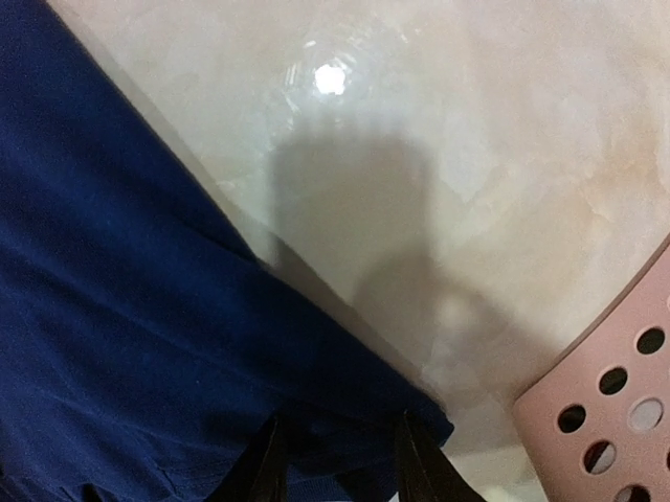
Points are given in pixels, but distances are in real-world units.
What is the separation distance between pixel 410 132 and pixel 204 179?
0.048 metres

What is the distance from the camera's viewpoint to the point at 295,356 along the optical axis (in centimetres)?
8.9

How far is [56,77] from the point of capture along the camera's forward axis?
6.6cm

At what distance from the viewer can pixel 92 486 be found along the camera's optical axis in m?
0.115

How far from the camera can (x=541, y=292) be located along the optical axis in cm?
8.6

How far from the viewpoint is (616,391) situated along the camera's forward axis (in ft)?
0.214

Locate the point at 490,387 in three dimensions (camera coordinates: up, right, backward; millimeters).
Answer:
(-41, 46, -95)

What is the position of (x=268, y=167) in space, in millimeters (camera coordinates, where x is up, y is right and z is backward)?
(18, -15, -77)

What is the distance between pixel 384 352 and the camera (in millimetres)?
91

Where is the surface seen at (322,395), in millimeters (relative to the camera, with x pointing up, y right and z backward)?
(-40, -4, -92)

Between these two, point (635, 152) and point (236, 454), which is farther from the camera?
point (236, 454)

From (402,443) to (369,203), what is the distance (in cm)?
6.2

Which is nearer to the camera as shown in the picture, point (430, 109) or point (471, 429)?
point (430, 109)

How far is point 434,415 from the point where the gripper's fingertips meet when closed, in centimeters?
2.8

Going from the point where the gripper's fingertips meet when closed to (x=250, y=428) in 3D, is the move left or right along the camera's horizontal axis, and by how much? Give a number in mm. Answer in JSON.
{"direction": "left", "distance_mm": 27}

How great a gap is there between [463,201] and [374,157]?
2.3cm

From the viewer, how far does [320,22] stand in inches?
2.68

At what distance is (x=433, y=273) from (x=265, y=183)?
0.045 metres

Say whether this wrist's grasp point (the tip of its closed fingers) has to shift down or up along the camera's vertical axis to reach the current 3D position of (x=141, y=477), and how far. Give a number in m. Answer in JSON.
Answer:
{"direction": "down", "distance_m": 0.037}

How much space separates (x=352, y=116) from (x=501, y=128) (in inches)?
1.39

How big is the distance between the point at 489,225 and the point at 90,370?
0.397 ft

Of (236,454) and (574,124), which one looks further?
(236,454)

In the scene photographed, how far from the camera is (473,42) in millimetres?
69

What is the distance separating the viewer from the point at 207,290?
0.084m

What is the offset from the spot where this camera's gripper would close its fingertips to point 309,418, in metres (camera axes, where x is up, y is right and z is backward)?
(0.004, -0.009, -0.002)
